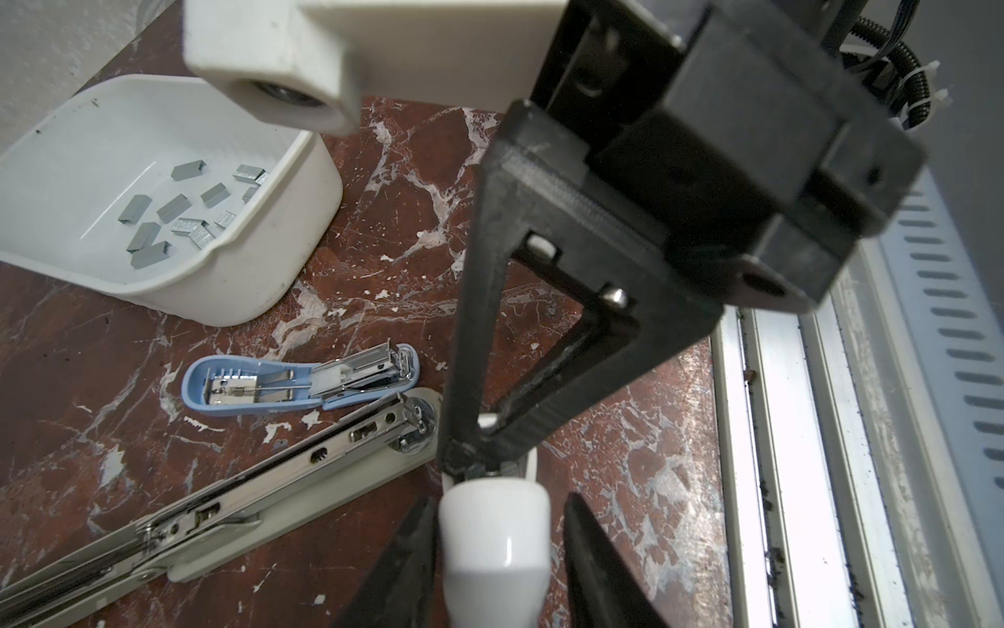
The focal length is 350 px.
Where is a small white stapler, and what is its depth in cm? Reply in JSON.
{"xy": [494, 533], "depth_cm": 8.7}
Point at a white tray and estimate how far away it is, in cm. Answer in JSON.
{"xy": [244, 283], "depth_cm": 21.2}
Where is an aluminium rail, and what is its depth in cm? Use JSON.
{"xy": [787, 435], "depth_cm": 17.0}
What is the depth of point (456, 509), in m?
0.090
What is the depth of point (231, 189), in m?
0.305
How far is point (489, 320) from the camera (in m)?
0.086
